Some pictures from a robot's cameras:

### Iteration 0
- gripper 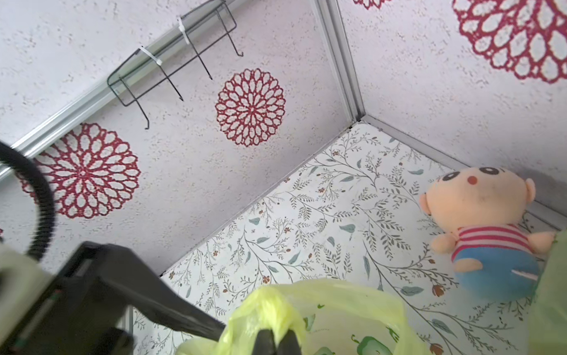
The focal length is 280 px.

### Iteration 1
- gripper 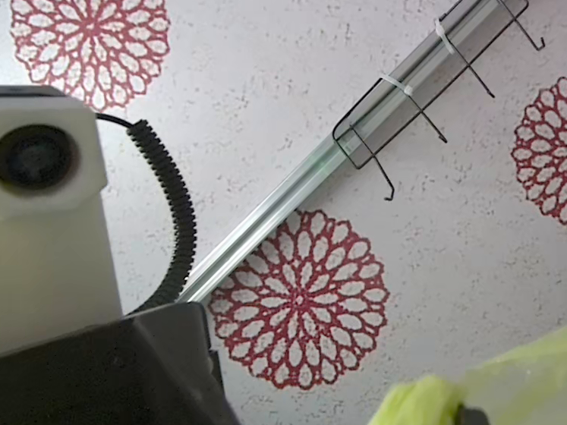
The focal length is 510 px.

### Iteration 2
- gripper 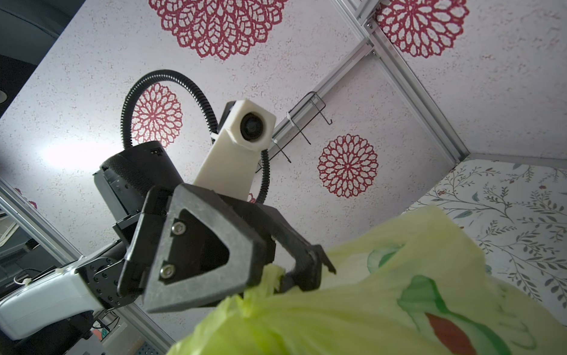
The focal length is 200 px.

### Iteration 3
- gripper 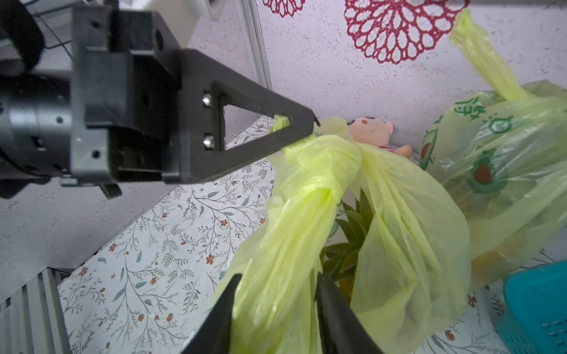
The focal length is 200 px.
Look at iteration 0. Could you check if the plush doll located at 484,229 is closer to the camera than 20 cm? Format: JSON {"estimate": false}
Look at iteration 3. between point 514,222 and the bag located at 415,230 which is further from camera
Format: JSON {"estimate": "point 514,222"}
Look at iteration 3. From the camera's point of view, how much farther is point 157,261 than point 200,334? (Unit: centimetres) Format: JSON {"estimate_cm": 36.1}
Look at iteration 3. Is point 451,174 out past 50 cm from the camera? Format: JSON {"estimate": false}
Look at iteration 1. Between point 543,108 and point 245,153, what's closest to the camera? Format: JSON {"estimate": "point 543,108"}
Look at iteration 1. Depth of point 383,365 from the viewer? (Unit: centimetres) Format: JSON {"estimate_cm": 64.1}
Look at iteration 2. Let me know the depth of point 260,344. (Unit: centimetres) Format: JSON {"estimate_cm": 6.2}
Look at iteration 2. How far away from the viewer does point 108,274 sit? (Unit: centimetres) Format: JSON {"estimate_cm": 21.7}
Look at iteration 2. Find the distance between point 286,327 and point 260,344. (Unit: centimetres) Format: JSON {"estimate_cm": 1.2}
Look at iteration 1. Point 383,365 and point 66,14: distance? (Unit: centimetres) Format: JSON {"estimate_cm": 51.5}
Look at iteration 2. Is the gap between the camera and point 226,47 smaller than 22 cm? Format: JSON {"estimate": false}
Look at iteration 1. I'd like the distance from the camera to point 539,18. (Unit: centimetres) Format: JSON {"estimate_cm": 50.0}
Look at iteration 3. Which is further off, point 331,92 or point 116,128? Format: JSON {"estimate": "point 331,92"}
